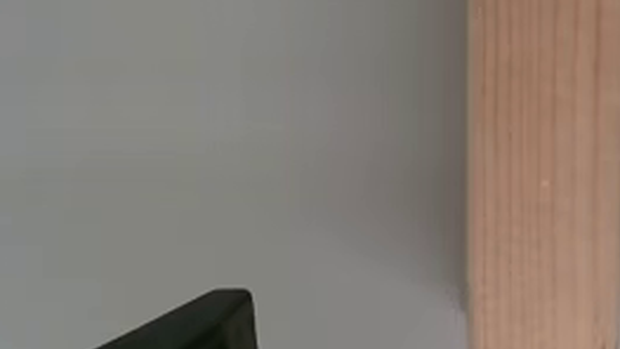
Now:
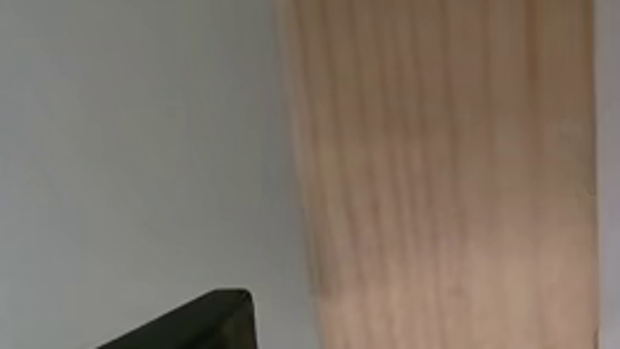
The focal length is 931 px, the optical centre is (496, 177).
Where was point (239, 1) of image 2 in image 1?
[400, 59]
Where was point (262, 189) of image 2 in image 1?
[397, 183]
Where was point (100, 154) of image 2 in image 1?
[296, 152]
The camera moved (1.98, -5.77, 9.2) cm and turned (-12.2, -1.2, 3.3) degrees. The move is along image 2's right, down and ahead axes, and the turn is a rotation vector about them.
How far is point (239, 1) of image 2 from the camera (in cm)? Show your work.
In image 1: (400, 59)
Lens distortion: small
Corrected for the turn = (400, 59) rotated by (12.2, 1.2, -3.3) degrees = (402, -145)
Disparity in x = 402 − 239 = 163 px
Pixels from centre = 402 − 496 = -94 px
Depth = (focal length × move right − pixels from centre × move ahead) / disparity = (931 × 1.98 − (-94) × 9.2) / 163 = (1843.38 − (-864.8)) / 163 = 2708.18 / 163 = 16.6 cm
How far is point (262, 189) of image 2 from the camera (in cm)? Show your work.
In image 1: (397, 183)
Lens distortion: small
Corrected for the turn = (397, 183) rotated by (12.2, 1.2, -3.3) degrees = (410, -12)
Disparity in y = -12 − 189 = -201 px
Pixels from centre = -12 − 177 = -189 px
Depth = (focal length × move down − pixels from centre × move ahead) / disparity = (931 × (-5.77) − (-189) × 9.2) / (-201) = (-5371.87 − (-1738.8)) / (-201) = -3633.07 / (-201) = 18.1 cm
